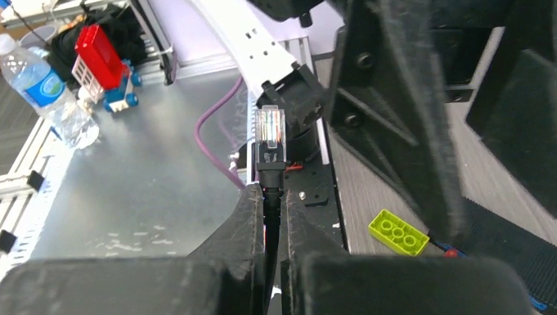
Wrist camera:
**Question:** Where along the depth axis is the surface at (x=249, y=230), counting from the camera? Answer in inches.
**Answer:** Estimated at 3.8 inches.

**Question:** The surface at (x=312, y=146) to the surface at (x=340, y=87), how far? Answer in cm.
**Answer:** Looks like 35.6 centimeters.

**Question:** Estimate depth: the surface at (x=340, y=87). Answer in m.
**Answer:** Roughly 0.160 meters.

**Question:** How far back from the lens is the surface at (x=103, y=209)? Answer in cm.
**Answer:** Depth: 56.1 centimeters.

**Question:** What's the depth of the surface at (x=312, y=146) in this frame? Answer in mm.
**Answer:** 515 millimeters or so.

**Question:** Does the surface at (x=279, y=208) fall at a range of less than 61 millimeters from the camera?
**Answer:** no

